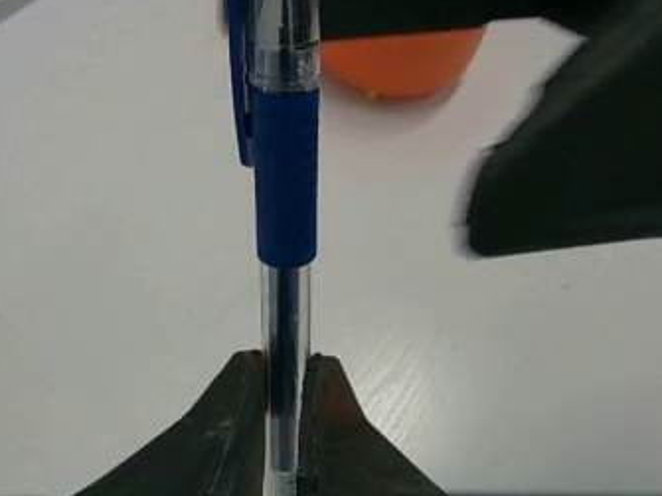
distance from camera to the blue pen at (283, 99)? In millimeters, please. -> about 110 millimeters
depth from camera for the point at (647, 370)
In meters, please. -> about 0.507 meters
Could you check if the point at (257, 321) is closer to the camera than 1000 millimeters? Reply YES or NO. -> YES
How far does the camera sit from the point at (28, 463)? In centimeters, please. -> about 40.7 centimeters
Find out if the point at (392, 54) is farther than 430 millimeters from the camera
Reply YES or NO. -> YES
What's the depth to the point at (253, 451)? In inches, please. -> about 4.6 inches
